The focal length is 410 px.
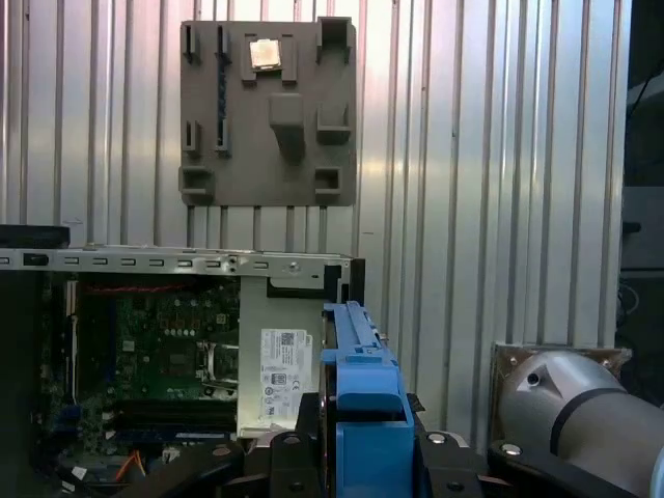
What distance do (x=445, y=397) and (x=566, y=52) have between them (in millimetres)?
459

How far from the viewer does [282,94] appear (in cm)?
35.2

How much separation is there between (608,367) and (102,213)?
649mm

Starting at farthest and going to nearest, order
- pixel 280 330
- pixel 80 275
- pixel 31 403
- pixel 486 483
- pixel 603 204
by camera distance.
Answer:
pixel 603 204 → pixel 31 403 → pixel 80 275 → pixel 280 330 → pixel 486 483

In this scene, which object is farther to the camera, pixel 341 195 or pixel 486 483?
pixel 341 195

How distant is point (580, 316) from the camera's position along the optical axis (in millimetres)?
517

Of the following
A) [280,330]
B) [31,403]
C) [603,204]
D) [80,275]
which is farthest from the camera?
[603,204]

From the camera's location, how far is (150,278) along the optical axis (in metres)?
0.340

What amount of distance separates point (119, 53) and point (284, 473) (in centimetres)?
54.3

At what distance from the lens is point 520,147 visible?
20.08 inches

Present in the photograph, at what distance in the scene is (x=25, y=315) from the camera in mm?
448

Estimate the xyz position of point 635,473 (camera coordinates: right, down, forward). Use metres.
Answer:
(0.239, 0.171, 0.319)

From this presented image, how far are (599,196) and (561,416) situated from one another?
278 millimetres

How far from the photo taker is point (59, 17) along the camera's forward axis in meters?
0.486

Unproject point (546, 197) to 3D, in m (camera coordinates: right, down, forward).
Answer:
(0.272, -0.072, 0.515)

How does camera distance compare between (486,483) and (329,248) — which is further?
(329,248)

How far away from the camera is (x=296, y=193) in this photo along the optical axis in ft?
1.618

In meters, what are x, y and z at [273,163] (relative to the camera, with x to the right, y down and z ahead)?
(-0.068, -0.109, 0.491)

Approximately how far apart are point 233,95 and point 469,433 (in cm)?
50.6

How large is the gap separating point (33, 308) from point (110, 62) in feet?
0.992

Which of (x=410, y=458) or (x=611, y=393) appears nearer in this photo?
(x=410, y=458)

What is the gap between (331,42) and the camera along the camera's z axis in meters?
0.483

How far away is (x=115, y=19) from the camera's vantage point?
0.485m
